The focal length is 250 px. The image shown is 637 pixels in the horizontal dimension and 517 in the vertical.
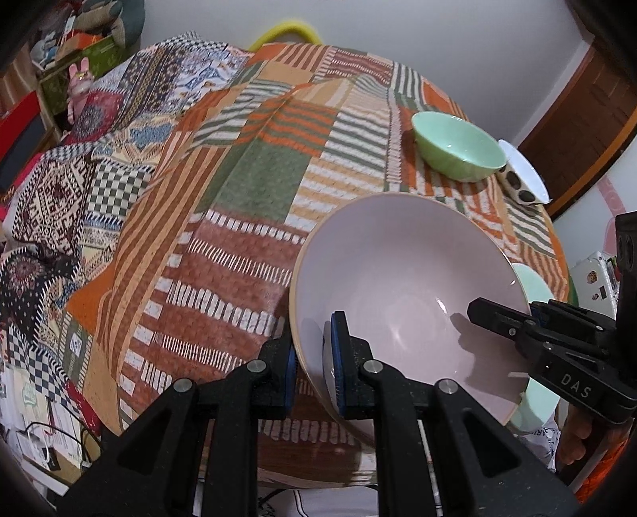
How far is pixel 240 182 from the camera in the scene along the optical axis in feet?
0.702

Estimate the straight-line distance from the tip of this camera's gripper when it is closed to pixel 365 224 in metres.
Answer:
0.063

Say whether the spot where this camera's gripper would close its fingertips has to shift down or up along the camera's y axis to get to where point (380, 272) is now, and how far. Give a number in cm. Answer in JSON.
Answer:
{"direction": "up", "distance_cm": 2.5}

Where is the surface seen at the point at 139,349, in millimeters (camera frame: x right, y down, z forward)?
(-146, 75, 149)

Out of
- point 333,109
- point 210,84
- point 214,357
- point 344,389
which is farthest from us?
point 210,84

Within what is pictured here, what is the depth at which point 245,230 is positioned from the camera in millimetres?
194

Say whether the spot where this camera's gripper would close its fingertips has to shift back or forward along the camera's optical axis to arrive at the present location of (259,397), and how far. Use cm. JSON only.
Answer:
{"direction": "back", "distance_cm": 6.3}

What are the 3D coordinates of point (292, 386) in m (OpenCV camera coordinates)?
(-0.010, 0.045, 0.076)

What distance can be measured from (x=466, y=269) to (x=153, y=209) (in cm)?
31.8

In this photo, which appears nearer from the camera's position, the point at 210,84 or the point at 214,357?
the point at 214,357

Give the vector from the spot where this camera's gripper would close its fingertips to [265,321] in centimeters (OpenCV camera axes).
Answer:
(-3.8, 1.0, 3.4)

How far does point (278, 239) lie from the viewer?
0.195 m

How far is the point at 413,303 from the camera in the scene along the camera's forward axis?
0.532 ft

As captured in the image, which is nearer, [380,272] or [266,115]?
[380,272]

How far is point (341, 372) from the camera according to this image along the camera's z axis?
0.250 ft

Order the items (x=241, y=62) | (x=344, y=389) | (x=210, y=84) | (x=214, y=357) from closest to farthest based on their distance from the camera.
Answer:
1. (x=344, y=389)
2. (x=214, y=357)
3. (x=210, y=84)
4. (x=241, y=62)

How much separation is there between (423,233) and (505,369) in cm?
11.3

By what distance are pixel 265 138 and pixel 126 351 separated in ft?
0.835

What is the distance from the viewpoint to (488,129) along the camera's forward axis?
1.540m

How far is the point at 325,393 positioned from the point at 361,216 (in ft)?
0.321

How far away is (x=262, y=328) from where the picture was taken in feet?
0.531

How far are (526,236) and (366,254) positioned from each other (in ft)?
1.031

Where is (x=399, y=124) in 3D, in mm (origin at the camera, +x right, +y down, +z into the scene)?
(122, -203, 321)

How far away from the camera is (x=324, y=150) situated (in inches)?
10.23

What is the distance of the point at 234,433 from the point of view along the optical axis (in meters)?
0.047

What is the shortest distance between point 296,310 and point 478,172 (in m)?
0.273

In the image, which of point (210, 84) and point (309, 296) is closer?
point (309, 296)
